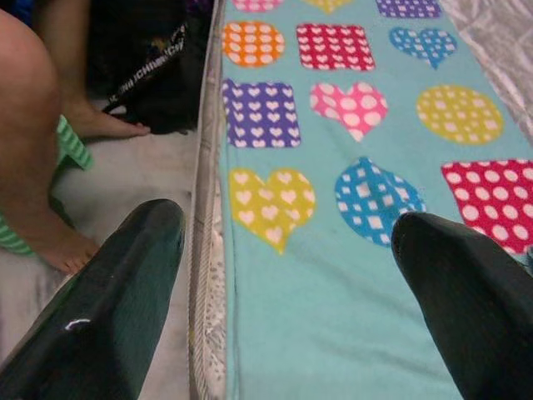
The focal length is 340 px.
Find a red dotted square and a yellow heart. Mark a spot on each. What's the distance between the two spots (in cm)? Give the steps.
Red dotted square: pixel (330, 47), depth ~ 63.9 cm
Yellow heart: pixel (272, 207), depth ~ 44.0 cm
Difference in the image plane ~ 31.9 cm
Depth difference = 63.9 - 44.0 = 19.9 cm
Straight-line distance = sqrt(difference in the image plane**2 + depth difference**2) = sqrt(31.9**2 + 19.9**2) = 37.6 cm
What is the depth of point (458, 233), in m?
0.077
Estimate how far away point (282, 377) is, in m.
0.334
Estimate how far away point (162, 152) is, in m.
1.024
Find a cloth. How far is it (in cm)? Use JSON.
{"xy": [378, 121], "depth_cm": 54.0}
